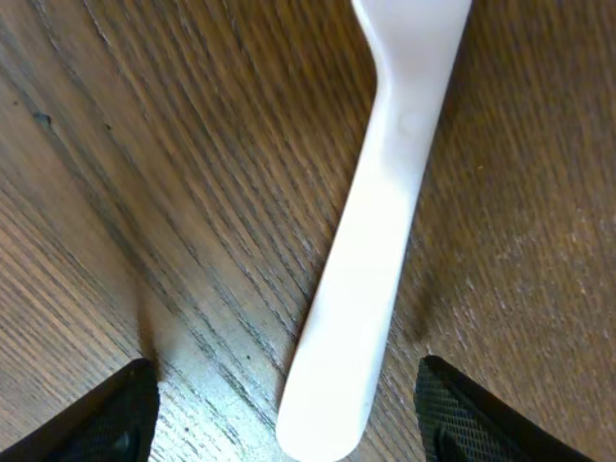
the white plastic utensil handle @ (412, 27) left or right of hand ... Right.
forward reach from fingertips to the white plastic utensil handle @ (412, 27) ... 1.4 cm.
